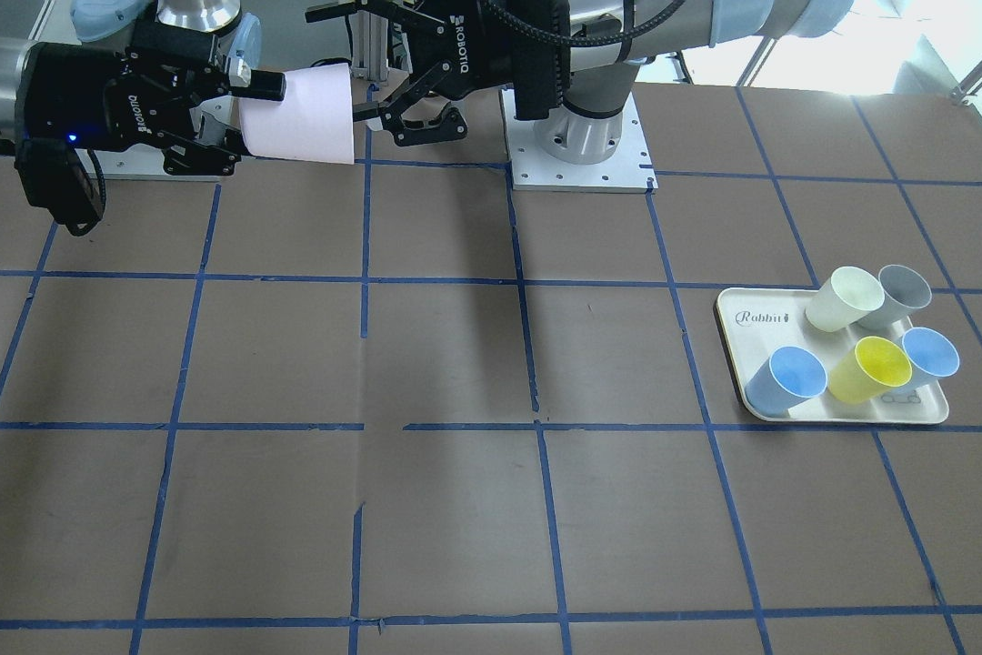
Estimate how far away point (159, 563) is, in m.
0.754
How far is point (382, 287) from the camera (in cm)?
95.9
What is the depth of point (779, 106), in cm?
121.3
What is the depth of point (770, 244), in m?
1.043
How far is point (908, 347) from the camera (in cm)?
88.2
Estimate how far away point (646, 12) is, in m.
0.438
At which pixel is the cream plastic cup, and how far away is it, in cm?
(849, 293), 93.9 cm
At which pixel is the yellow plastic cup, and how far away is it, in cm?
(876, 365), 88.2 cm
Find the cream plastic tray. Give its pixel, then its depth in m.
(757, 323), 0.961 m
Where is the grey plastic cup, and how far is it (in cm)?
(905, 293), 93.7 cm
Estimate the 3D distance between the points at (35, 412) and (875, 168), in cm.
142.7
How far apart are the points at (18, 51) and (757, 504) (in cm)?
92.3
